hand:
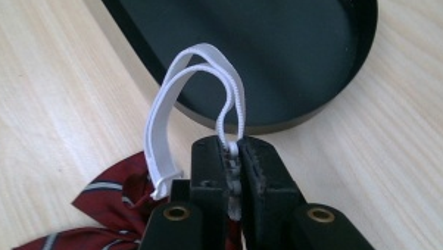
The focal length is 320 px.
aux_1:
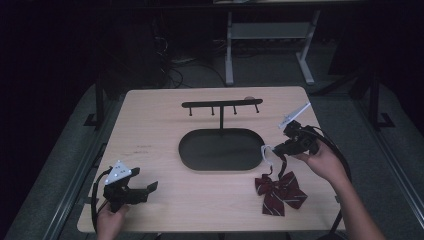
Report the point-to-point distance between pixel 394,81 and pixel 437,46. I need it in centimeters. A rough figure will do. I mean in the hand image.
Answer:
approx. 4cm
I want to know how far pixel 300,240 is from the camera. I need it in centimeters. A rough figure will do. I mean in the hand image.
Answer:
approx. 6cm
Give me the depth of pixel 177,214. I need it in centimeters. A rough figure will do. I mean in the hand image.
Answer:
approx. 7cm
